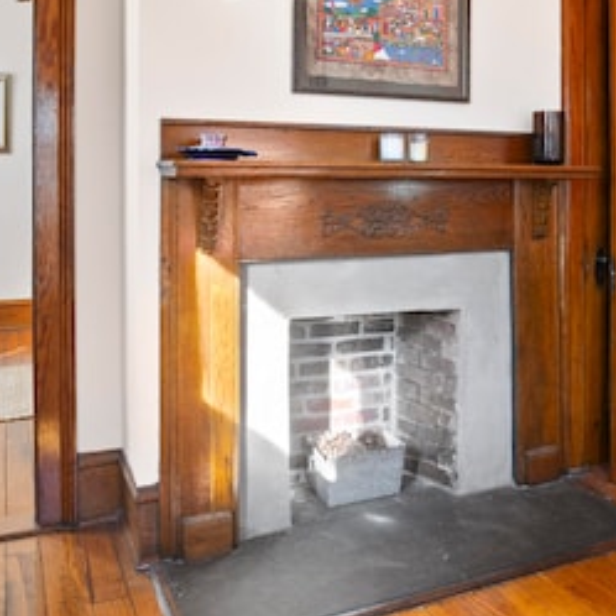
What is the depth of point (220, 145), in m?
2.46
